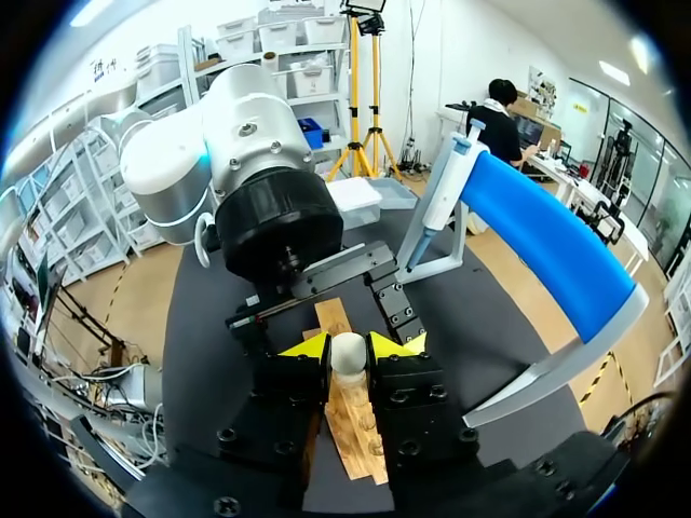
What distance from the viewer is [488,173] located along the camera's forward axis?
0.206 metres

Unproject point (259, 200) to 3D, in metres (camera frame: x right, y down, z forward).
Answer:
(-0.040, -0.023, 0.093)

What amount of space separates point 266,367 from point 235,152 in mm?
147

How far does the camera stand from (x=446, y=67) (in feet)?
5.951

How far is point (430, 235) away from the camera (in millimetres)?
282

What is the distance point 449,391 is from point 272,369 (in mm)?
301

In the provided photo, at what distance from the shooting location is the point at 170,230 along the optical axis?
0.720ft

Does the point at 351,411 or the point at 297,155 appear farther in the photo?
the point at 351,411

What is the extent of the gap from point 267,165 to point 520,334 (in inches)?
17.98

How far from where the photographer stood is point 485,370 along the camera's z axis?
27.7 centimetres

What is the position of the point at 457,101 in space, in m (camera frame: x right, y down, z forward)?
(1.341, -1.875, 2.160)

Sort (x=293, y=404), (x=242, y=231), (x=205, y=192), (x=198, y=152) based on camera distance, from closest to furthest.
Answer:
(x=293, y=404) < (x=242, y=231) < (x=198, y=152) < (x=205, y=192)

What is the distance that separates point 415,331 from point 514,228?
0.145 meters

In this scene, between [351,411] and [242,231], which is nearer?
[242,231]

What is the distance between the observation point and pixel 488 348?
30.3 centimetres

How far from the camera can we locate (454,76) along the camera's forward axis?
6.233 feet

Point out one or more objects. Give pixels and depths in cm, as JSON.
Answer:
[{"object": "white tapered stopper", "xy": [348, 352], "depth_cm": 11.4}]

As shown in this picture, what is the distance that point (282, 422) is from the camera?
0.057 m
